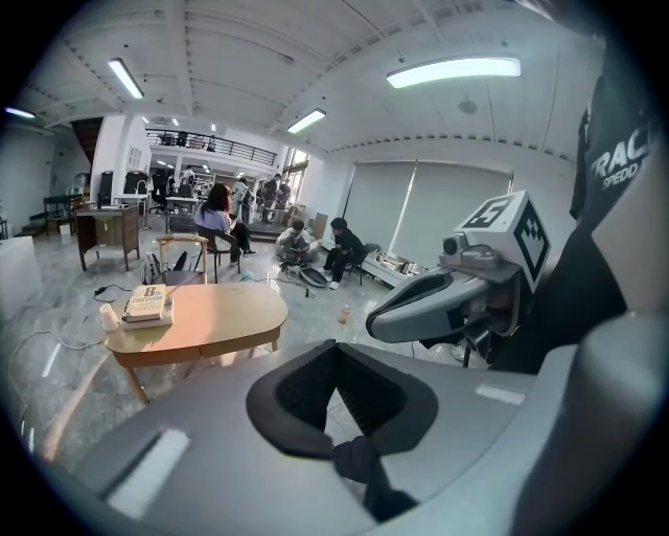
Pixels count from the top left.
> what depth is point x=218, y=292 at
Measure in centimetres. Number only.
84.3
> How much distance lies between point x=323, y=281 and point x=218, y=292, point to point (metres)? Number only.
1.674
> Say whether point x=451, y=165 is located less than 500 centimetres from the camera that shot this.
Yes
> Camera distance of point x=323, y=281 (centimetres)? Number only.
242.1
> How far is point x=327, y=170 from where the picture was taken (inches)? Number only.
174.0
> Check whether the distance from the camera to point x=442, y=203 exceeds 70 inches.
Yes
